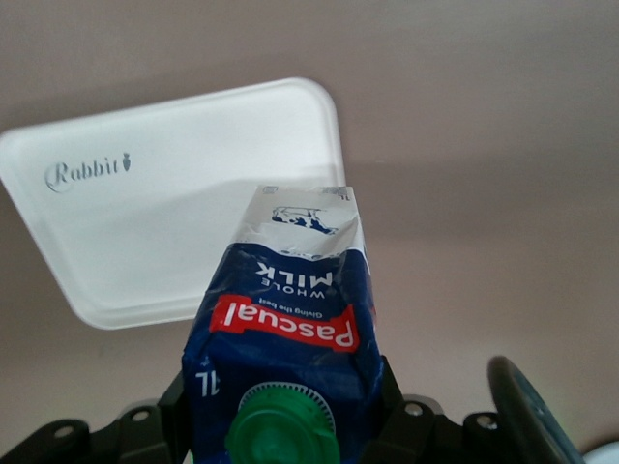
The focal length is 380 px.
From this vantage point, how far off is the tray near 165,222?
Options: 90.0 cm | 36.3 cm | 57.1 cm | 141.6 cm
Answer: 36.3 cm
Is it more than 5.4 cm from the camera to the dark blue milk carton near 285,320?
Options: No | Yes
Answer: Yes
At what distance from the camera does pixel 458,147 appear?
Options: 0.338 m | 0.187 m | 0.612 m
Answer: 0.338 m
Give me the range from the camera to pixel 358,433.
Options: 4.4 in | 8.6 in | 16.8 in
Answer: 4.4 in
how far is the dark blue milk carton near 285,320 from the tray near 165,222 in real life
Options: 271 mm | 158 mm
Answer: 271 mm
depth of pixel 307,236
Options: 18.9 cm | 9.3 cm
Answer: 18.9 cm
